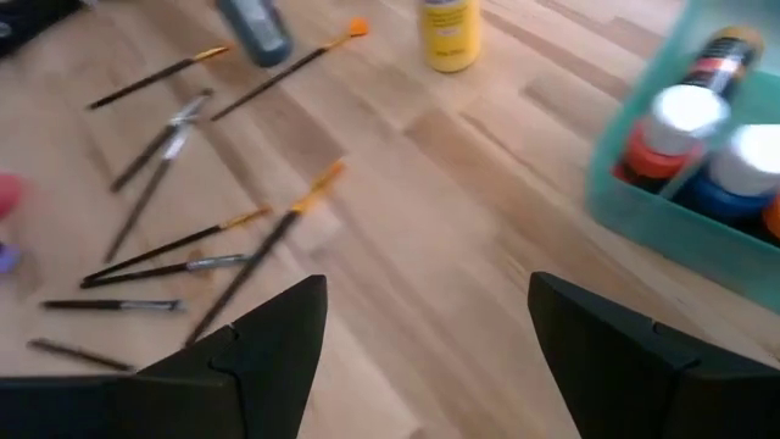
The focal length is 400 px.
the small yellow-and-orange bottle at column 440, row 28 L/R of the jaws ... Right.
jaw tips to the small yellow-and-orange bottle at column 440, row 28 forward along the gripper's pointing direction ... 24.0 centimeters.
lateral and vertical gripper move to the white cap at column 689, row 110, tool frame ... 12.4 centimeters right; 3.9 centimeters up.
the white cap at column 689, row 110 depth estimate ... 18.1 centimeters.
